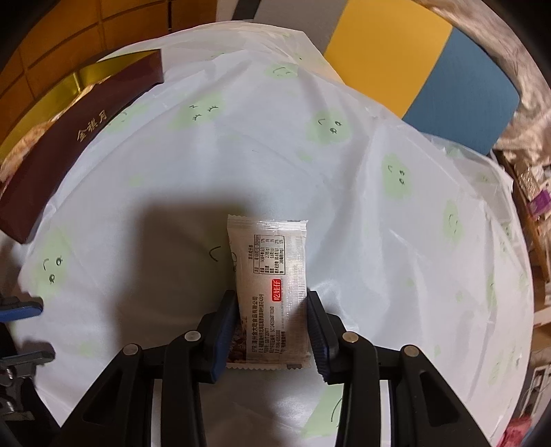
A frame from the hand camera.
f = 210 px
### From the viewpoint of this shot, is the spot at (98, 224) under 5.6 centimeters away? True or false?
False

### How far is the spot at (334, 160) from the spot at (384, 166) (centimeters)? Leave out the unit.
6

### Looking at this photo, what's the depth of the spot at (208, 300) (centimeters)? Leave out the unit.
11

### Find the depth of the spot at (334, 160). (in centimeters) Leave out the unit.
17

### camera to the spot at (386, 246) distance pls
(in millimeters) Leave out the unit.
149

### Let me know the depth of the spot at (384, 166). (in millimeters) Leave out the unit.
185

